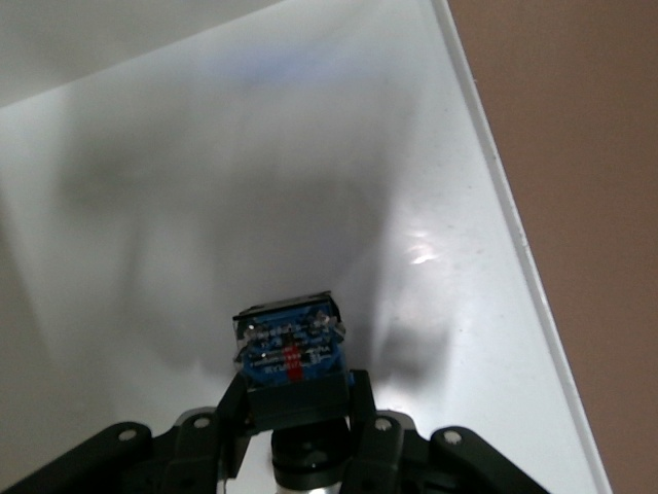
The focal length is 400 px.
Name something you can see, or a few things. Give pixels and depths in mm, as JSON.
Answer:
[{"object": "button", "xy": [290, 345], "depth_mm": 131}]

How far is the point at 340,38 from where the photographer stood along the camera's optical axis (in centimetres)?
18.4

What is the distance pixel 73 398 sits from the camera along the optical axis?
0.20m

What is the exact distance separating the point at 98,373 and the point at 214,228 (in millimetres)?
93

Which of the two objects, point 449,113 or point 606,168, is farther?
point 606,168

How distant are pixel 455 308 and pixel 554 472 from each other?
3.61 inches

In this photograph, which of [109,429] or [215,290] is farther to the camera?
[215,290]

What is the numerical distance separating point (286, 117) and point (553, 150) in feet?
0.46

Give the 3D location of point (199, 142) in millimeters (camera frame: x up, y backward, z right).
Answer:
(51, -189, -63)

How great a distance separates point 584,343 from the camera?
0.675 feet

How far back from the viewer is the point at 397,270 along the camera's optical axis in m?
0.19

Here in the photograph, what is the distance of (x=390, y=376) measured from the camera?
0.621 feet

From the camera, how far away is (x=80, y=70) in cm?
18.6

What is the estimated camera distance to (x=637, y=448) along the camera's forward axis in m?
0.21

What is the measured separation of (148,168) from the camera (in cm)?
19.1

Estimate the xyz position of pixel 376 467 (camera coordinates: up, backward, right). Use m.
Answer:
(-0.051, -0.092, 0.011)

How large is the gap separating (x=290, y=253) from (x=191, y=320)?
0.191 feet
